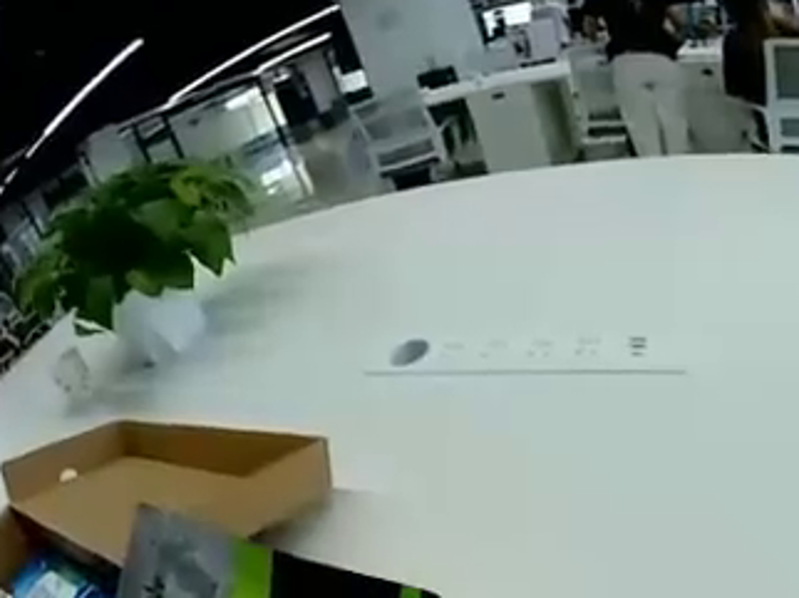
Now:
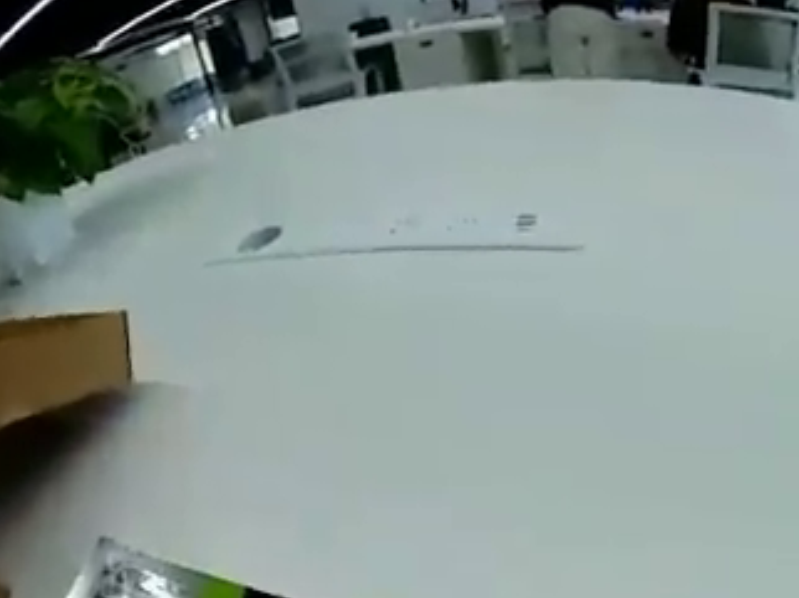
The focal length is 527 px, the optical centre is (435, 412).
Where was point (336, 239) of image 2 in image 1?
[479, 358]
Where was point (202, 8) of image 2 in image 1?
[267, 62]
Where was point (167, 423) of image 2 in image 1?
[370, 528]
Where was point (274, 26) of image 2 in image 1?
[341, 78]
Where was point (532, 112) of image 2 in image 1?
[622, 205]
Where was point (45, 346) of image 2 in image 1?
[273, 476]
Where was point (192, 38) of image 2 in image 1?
[260, 92]
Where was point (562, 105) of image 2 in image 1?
[648, 194]
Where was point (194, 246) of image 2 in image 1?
[343, 352]
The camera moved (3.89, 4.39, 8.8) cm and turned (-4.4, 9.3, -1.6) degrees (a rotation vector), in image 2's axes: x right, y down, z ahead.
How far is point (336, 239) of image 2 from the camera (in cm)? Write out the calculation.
Same point in image 1: (479, 358)
Lens distortion: too large to triangulate
Estimated depth ~ 36.4 cm
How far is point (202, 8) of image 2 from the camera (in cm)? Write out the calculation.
Same point in image 1: (267, 62)
Lens distortion: too large to triangulate
Estimated depth ~ 399.4 cm
